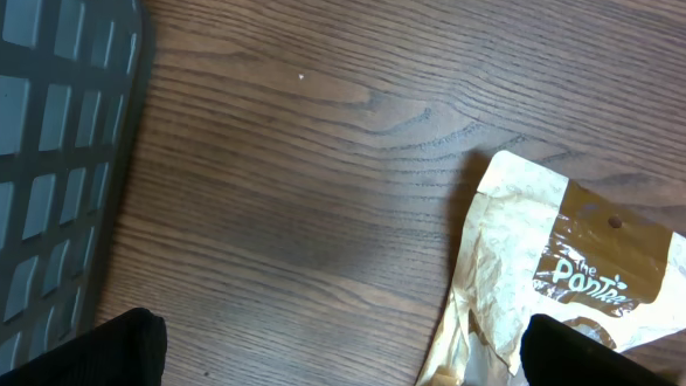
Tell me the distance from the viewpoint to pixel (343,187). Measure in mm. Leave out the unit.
248
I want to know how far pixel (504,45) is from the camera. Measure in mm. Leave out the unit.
235
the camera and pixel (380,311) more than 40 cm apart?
No
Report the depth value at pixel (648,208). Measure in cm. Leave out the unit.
24.7
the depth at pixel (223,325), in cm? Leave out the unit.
26.1
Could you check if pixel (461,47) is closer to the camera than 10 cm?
No
